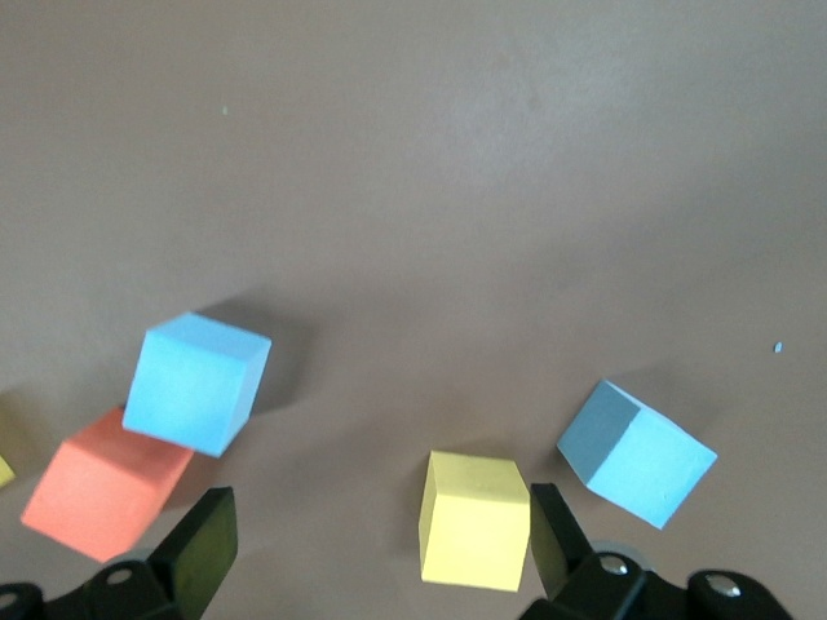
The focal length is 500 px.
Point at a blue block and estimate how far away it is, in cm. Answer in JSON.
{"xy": [636, 452], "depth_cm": 30.3}
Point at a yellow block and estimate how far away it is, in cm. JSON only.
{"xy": [476, 519], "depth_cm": 30.6}
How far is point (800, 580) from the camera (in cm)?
39.0
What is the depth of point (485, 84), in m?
0.32
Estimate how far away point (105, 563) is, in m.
0.36
